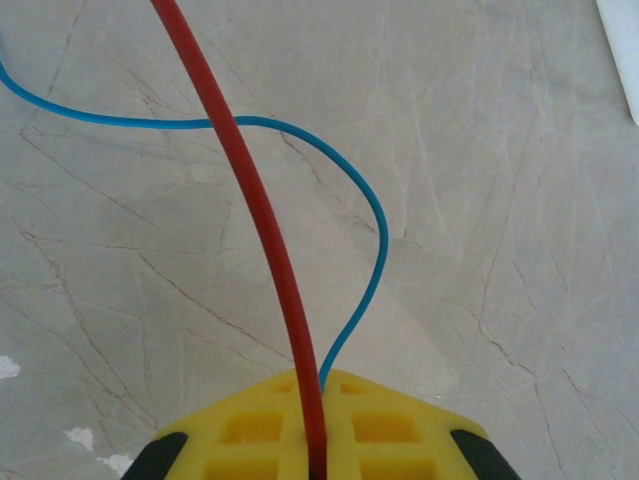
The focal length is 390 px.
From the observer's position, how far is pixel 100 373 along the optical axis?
103 millimetres

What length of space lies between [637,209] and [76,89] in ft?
0.703

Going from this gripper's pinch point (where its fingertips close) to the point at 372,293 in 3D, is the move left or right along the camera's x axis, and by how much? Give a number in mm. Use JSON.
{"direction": "right", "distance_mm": 19}

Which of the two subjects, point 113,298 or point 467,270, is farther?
point 467,270

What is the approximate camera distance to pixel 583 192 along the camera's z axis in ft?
0.517

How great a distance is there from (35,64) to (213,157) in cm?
4.7

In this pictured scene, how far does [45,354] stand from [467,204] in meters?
0.136

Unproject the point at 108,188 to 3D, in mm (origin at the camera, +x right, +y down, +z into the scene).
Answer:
(-54, -14, 102)

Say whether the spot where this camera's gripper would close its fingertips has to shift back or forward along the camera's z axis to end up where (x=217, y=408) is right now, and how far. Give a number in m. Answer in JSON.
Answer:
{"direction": "back", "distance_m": 0.021}

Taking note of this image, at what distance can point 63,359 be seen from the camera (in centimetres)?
10.0

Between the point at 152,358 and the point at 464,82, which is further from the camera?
the point at 464,82

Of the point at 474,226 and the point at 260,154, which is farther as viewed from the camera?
the point at 474,226

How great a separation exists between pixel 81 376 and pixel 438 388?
0.371 ft

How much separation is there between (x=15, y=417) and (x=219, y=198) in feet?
0.247

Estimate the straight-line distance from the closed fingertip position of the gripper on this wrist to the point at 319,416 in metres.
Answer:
0.034

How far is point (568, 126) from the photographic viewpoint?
0.153 metres

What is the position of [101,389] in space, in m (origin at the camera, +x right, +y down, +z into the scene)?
(-0.057, 0.039, 0.104)

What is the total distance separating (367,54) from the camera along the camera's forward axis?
0.124 metres

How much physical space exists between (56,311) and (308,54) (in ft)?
0.327

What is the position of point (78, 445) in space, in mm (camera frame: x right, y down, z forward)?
(-62, 54, 102)

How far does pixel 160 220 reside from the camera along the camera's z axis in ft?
0.349

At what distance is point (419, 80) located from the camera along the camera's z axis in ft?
0.428

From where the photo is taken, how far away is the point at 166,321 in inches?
4.26

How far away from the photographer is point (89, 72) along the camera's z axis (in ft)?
0.325

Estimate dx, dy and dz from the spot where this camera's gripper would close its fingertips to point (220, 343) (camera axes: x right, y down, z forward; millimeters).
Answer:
(-28, -6, 20)
